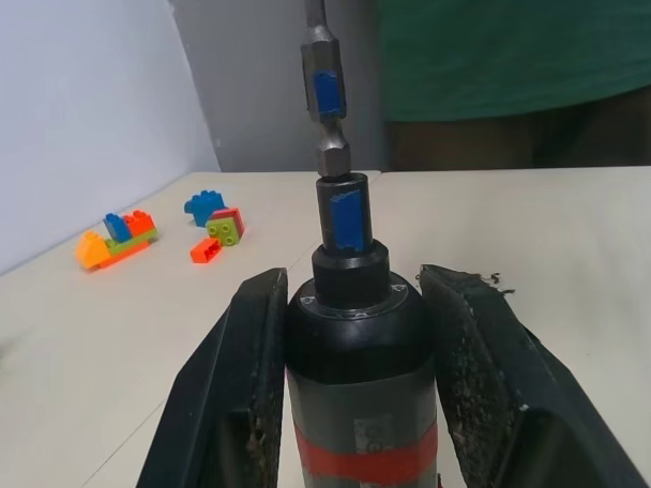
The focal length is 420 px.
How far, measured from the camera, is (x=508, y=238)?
38.3 centimetres

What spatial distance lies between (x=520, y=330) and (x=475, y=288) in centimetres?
1.1

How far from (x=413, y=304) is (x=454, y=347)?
0.041ft

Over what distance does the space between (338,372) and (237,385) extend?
0.024 metres

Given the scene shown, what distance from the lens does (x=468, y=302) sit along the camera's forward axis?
0.071 metres

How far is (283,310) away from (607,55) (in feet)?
1.861

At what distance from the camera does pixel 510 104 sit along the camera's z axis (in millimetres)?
536

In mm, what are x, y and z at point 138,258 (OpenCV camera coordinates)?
(-225, 18, 504)

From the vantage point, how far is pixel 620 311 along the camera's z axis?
0.917 ft

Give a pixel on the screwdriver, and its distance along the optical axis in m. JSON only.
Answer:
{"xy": [351, 359], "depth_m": 0.077}

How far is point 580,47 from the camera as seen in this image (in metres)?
0.483

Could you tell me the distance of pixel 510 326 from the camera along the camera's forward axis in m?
0.066

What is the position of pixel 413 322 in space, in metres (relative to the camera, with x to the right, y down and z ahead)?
(0.017, 0.015, 0.081)

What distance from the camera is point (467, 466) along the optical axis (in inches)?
2.85

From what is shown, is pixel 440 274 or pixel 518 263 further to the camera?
pixel 518 263

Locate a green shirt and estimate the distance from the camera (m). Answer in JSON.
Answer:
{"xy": [512, 48], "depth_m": 0.500}

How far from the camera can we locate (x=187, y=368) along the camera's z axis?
2.57 inches

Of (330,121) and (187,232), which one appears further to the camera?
(187,232)

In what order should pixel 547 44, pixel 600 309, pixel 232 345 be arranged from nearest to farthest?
pixel 232 345 < pixel 600 309 < pixel 547 44
